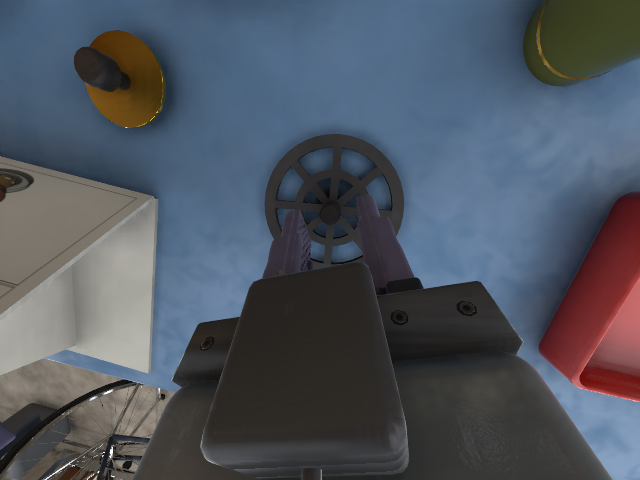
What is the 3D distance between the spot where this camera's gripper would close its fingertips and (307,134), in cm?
7.0

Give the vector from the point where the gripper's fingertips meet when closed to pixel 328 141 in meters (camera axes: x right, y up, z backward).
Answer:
(-0.002, 0.058, -0.011)

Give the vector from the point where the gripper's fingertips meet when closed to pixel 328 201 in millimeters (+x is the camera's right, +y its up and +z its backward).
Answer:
(-2, 16, -17)

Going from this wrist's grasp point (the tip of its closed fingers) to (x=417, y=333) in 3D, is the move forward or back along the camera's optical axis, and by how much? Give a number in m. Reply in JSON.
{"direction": "back", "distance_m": 0.097}

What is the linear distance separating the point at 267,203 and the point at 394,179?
0.099 m

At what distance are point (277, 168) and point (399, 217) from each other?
0.331 feet

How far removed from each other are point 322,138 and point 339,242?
7.9 cm

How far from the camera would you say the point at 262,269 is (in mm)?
205

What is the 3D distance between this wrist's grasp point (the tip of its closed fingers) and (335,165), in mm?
45

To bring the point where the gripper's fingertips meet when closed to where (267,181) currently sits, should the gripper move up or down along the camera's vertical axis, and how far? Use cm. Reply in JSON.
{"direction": "up", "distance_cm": 3.4}

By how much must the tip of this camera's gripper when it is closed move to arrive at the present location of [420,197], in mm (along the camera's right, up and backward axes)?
(69, 19, -18)

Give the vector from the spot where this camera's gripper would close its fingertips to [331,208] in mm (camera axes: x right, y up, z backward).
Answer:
(-1, 7, 8)

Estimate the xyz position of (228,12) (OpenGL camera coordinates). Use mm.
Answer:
(-63, 157, -159)

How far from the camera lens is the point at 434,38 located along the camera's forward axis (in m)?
0.150

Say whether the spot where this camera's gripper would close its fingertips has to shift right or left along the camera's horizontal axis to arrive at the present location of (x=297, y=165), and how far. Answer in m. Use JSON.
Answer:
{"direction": "left", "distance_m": 0.025}

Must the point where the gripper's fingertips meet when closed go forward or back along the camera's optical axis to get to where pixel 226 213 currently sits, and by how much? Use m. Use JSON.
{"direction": "forward", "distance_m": 0.038}

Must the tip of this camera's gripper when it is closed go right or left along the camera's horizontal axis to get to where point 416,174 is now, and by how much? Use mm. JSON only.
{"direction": "right", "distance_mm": 64}

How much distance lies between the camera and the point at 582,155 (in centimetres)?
15.8

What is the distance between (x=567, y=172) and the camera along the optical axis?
0.530 feet

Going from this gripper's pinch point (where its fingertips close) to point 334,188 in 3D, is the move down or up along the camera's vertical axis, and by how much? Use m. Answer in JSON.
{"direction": "up", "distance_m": 0.026}
